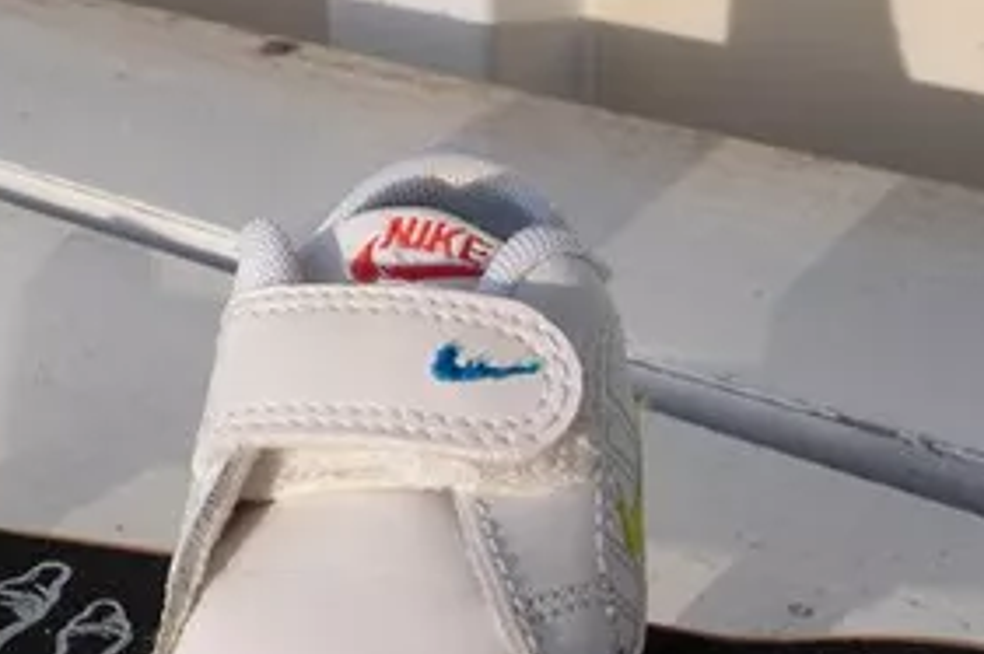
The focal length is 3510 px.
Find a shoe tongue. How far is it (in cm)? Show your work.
Pixel: (400, 250)
Endpoints: (306, 250), (499, 250)
Apparent span = 499 - 306 = 193 px
True span ≈ 2.5 cm
Distance from the camera = focal length · true span / apparent span = 3510 · 2.5 / 193 = 45.5 cm
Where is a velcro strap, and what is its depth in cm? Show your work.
Pixel: (393, 375)
Endpoints: (215, 365), (583, 382)
Apparent span = √((583 - 215)² + (382 - 365)²) = 368 px
True span ≈ 4.5 cm
Distance from the camera = focal length · true span / apparent span = 3510 · 4.5 / 368 = 42.9 cm
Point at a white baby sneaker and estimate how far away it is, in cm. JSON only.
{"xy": [404, 557], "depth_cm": 43.5}
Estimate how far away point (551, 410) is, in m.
0.430
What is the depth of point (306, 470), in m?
0.443
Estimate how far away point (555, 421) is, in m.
0.430
